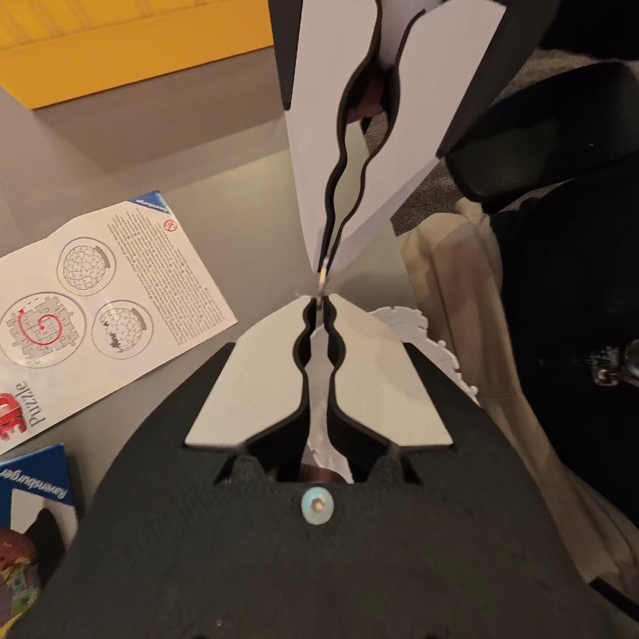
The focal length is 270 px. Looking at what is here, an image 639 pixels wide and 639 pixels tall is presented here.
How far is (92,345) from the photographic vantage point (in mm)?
230

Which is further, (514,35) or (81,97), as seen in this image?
(81,97)

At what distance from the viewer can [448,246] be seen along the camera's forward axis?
11.88 inches

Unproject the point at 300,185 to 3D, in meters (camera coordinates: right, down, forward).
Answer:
(-0.008, -0.056, 0.112)

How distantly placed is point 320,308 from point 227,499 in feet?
0.35

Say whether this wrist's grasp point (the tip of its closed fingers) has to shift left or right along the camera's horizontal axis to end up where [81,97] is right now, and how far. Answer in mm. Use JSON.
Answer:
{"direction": "left", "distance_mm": 229}

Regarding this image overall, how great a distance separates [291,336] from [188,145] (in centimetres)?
27.4

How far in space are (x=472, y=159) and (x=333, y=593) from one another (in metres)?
0.29

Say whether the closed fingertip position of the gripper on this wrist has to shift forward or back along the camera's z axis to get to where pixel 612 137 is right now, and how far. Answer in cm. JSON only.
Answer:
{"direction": "forward", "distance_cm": 10.3}

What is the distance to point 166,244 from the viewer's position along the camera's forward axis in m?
0.25

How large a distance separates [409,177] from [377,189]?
1.3 centimetres

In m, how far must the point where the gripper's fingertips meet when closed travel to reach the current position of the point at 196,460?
0.10

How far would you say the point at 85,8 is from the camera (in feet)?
0.66

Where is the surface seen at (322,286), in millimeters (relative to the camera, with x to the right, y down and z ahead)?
(1, -17, 132)

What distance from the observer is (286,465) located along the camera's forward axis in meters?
0.22

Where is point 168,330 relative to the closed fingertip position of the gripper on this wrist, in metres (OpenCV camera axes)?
(-0.136, 0.021, 0.097)

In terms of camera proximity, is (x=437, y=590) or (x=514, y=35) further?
(x=514, y=35)

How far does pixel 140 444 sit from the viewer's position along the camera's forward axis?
0.06m

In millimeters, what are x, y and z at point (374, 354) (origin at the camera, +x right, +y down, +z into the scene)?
(18, 12, 89)

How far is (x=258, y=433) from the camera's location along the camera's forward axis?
0.07 metres

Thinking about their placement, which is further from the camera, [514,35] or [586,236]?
[586,236]

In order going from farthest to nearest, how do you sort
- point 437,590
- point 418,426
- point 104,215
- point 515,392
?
point 515,392
point 104,215
point 418,426
point 437,590

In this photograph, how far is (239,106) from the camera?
0.28 metres

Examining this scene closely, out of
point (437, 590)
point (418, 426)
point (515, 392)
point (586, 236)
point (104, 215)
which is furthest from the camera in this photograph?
point (515, 392)

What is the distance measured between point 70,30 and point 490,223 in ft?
1.42

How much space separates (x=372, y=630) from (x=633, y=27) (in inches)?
14.87

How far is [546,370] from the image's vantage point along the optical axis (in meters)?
0.24
